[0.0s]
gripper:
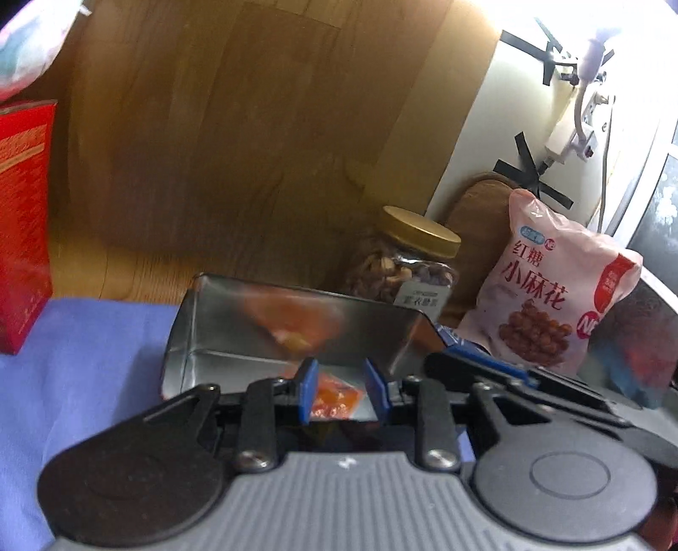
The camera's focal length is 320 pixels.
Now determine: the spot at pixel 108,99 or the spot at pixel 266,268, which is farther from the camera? the spot at pixel 266,268
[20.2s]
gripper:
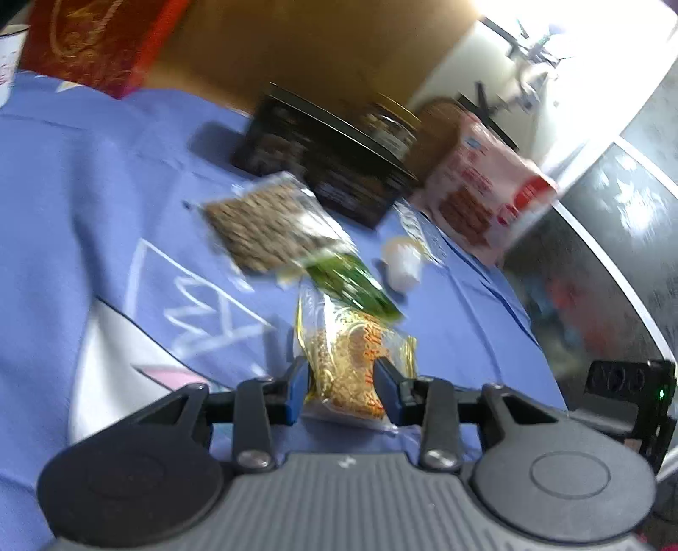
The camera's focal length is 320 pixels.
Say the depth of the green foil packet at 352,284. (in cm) approx. 25.9 centimetres
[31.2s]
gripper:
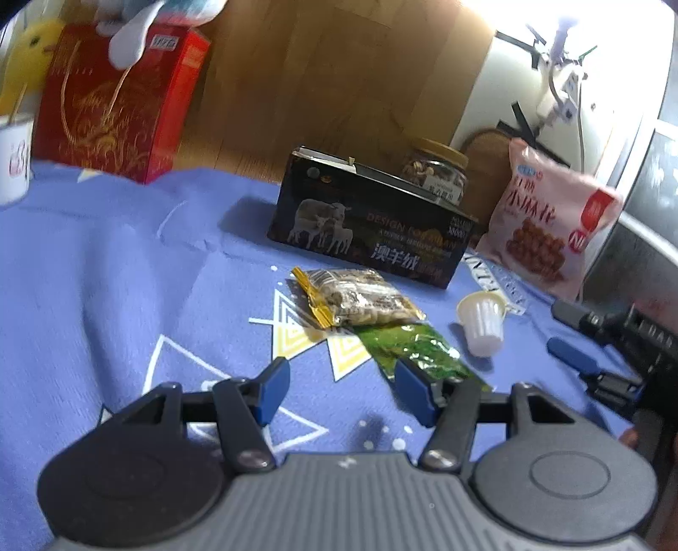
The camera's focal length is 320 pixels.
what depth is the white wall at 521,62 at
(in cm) approx. 39.9 centimetres
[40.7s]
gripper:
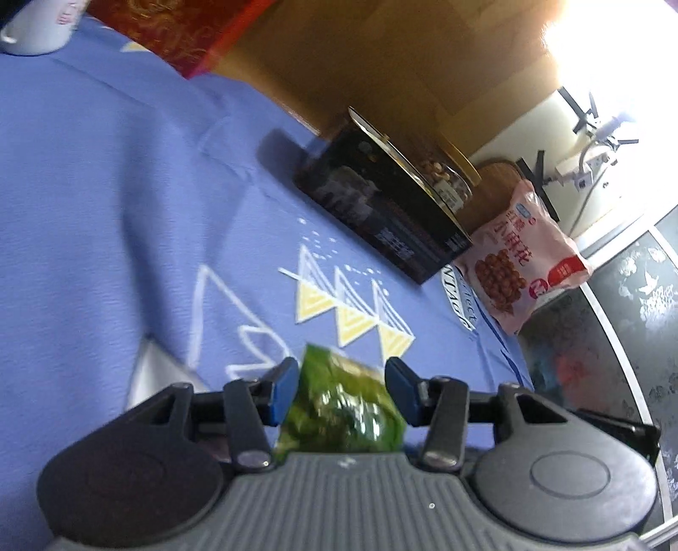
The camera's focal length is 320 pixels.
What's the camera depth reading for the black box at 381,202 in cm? approx. 31.1 centimetres
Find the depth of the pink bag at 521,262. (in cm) approx. 52.7 centimetres
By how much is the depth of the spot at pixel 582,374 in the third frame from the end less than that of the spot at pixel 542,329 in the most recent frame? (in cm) 15.7 centimetres
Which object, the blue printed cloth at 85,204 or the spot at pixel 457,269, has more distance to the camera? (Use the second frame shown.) the spot at pixel 457,269
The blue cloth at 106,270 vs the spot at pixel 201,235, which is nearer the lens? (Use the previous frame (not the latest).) the blue cloth at 106,270
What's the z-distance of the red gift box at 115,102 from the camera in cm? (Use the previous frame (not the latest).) approx. 24.0 centimetres
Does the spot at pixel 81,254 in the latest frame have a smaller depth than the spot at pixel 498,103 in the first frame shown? yes
